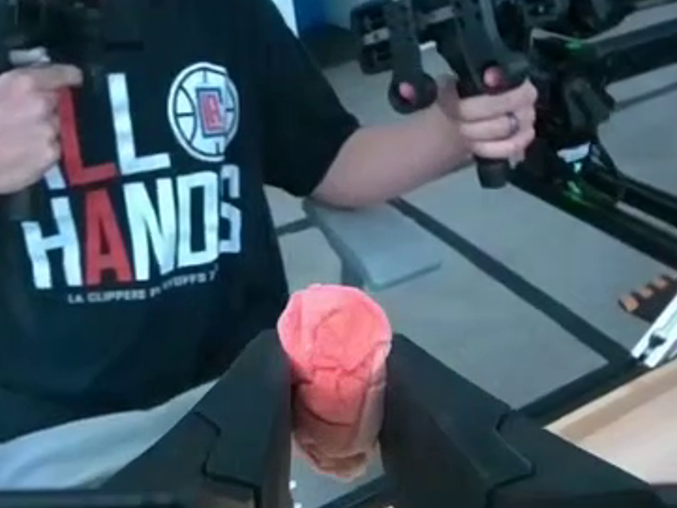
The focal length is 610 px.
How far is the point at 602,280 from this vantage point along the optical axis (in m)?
1.874

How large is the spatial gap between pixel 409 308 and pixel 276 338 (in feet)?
5.841

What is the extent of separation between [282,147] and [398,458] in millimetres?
599

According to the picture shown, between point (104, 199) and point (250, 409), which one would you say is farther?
point (104, 199)

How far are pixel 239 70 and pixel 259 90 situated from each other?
33 millimetres

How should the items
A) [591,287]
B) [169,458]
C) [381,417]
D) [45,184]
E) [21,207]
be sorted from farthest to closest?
1. [591,287]
2. [45,184]
3. [21,207]
4. [381,417]
5. [169,458]

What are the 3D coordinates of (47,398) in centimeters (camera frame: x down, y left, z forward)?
(13.8, 27.8, 56.0)

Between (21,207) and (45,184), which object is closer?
(21,207)

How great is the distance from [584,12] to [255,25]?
30.2 centimetres

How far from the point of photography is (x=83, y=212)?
508mm

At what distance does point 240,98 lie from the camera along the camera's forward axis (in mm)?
582

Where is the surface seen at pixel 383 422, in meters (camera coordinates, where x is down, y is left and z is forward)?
(0.026, -0.007, 0.096)

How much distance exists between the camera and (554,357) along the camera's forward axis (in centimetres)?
162.4

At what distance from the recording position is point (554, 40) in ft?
1.944

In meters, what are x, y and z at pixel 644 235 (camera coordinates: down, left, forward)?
(-0.017, -0.279, 0.580)

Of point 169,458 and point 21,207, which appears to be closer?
point 169,458

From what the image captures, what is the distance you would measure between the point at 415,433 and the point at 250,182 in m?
0.548

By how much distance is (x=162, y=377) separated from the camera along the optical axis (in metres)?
0.588

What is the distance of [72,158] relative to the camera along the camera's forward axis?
0.491 m

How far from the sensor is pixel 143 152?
1.715ft

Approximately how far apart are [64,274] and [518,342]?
54.60 inches

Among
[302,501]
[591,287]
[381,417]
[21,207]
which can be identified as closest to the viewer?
[381,417]

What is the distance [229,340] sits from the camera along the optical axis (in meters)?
0.629
